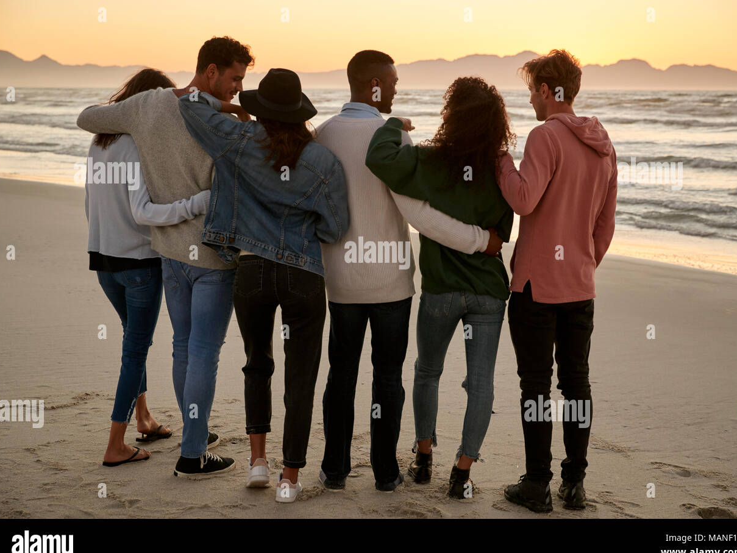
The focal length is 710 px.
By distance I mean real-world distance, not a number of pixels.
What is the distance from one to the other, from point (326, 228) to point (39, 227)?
7.20 meters

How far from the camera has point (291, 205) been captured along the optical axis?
2.87m

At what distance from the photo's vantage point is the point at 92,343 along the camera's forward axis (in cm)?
511

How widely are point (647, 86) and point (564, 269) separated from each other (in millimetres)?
62591

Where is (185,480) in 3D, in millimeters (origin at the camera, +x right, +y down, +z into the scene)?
(-832, 924, 3227)

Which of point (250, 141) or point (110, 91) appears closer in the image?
point (250, 141)

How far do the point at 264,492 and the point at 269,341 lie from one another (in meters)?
0.69

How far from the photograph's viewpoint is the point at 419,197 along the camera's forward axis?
9.42 feet

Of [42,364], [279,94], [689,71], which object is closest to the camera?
[279,94]

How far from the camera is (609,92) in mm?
43028

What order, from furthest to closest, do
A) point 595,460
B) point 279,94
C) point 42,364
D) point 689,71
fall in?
1. point 689,71
2. point 42,364
3. point 595,460
4. point 279,94

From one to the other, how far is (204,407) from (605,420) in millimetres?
2305

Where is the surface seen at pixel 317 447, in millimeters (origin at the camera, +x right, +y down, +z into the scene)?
(-262, 877, 3634)

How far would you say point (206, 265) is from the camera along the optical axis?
306 cm

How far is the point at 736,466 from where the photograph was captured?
11.4 ft

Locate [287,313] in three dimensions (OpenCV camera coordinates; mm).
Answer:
(-330, 151, 2896)

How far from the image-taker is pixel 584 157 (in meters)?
2.90

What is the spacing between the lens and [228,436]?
3.76 metres

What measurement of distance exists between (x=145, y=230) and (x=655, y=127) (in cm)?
2433

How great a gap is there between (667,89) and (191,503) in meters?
59.1

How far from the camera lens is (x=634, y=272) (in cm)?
786

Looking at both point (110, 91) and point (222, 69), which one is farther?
point (110, 91)

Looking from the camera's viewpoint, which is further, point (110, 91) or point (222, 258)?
point (110, 91)
